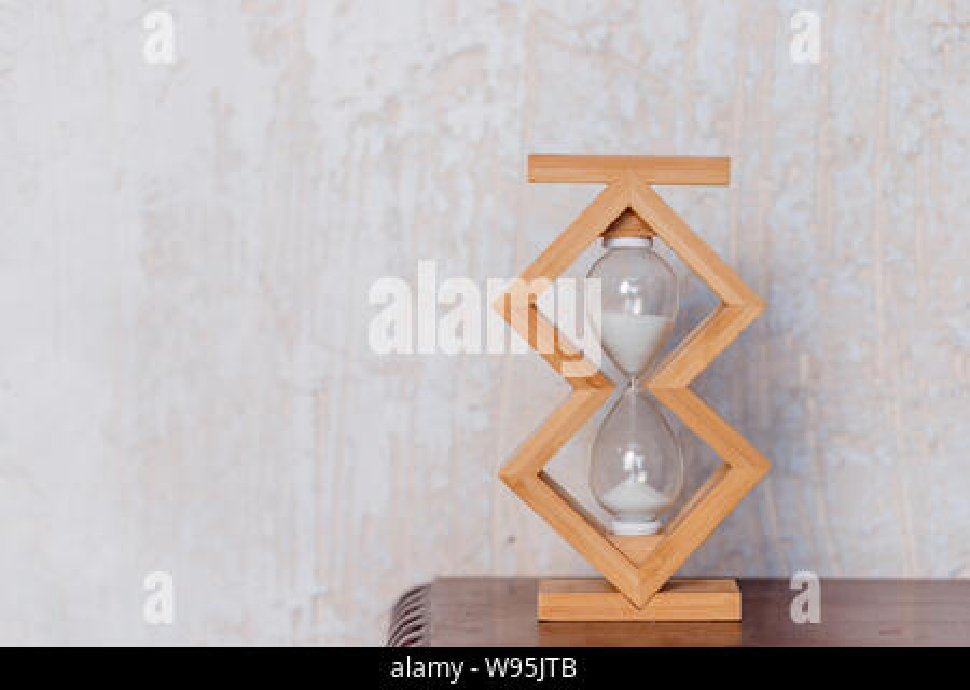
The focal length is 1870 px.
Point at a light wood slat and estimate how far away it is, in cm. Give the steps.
Position in the image: (630, 167)
Edge pixels: (529, 167), (729, 171)
Size in pixels = √((729 - 529)² + (171 - 167)²) = 200 px
Real size ≈ 8.7 cm
Depth = focal length · real size / size in pixels = 1870 · 8.7 / 200 = 81.3 cm
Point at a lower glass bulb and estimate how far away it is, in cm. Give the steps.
Position in the image: (636, 464)
Edge pixels: (634, 382), (636, 533)
Size in pixels = √((636 - 634)² + (533 - 382)²) = 151 px
Real size ≈ 6.6 cm
Depth = focal length · real size / size in pixels = 1870 · 6.6 / 151 = 81.7 cm
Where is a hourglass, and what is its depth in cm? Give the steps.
Position in the image: (647, 384)
Edge pixels: (626, 156), (639, 617)
Size in pixels = √((639 - 626)² + (617 - 156)²) = 461 px
Real size ≈ 19.9 cm
Depth = focal length · real size / size in pixels = 1870 · 19.9 / 461 = 80.7 cm
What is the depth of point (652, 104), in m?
0.93
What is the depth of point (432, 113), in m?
0.93
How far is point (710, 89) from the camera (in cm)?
93.0
